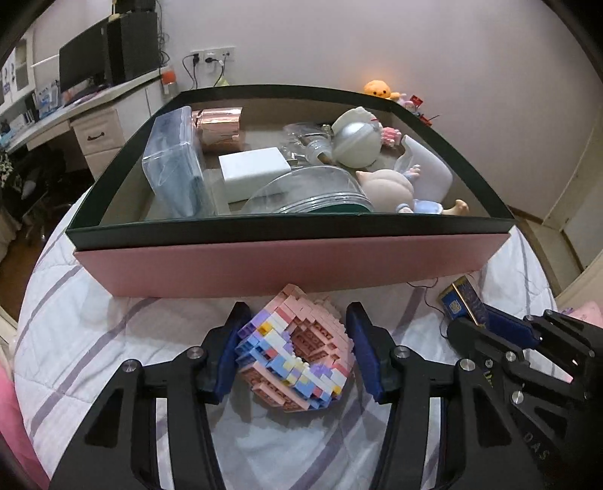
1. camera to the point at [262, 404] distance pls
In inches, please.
3.5 inches
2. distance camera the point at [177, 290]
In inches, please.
4.3 inches
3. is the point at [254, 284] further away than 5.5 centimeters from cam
Yes
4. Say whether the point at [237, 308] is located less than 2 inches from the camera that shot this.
No
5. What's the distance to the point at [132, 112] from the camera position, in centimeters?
68.3 centimeters
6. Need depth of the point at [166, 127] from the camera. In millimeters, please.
125 millimeters
